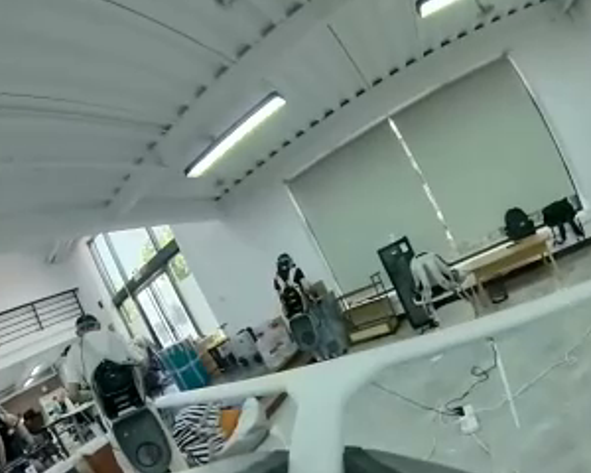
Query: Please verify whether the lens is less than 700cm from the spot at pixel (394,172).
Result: yep
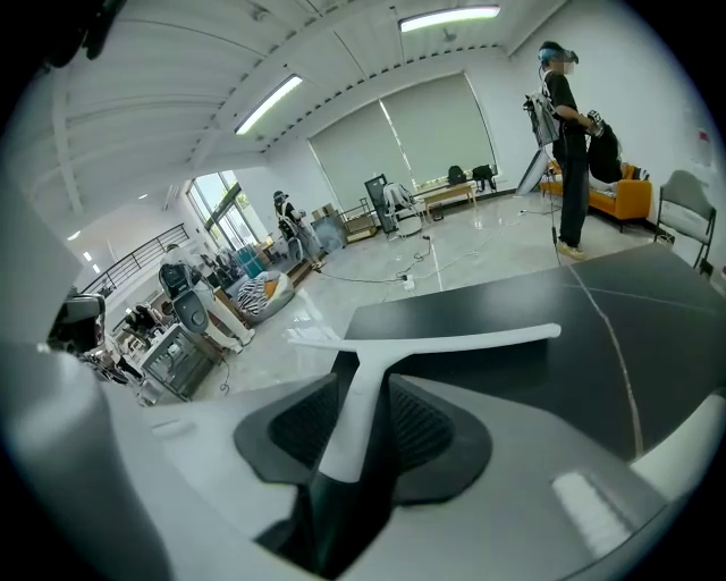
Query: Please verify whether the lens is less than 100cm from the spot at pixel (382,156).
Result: nope
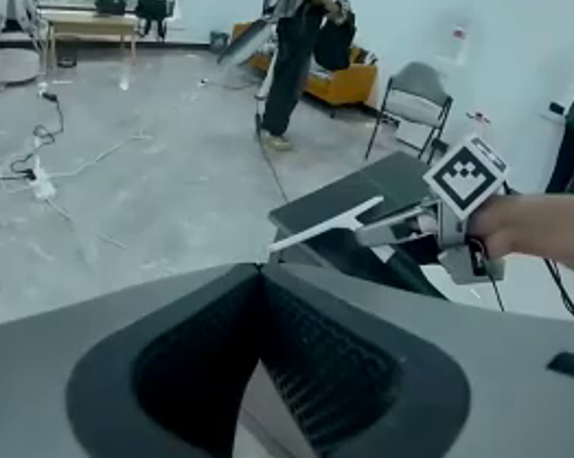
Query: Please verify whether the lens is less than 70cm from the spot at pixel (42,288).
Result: nope
